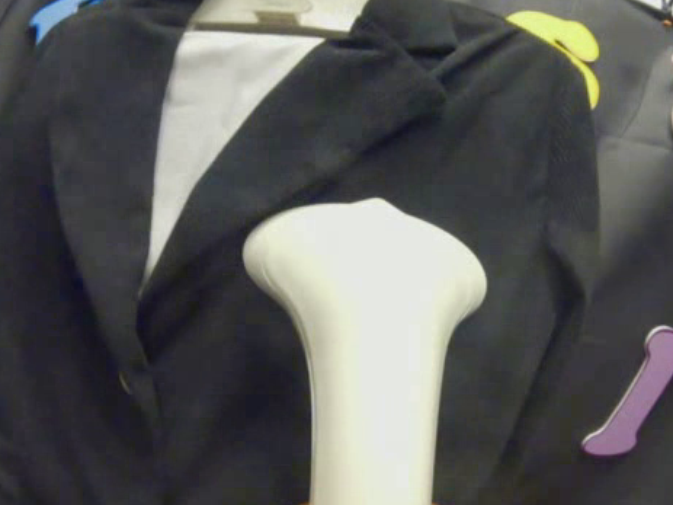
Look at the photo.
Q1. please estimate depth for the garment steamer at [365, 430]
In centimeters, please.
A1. 10.9cm

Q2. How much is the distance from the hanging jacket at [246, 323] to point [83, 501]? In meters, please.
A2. 0.153m

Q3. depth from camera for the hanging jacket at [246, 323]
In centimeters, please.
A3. 21.4cm

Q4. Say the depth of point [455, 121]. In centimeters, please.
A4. 23.2cm

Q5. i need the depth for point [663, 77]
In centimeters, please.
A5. 63.8cm

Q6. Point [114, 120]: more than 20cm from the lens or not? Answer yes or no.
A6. yes

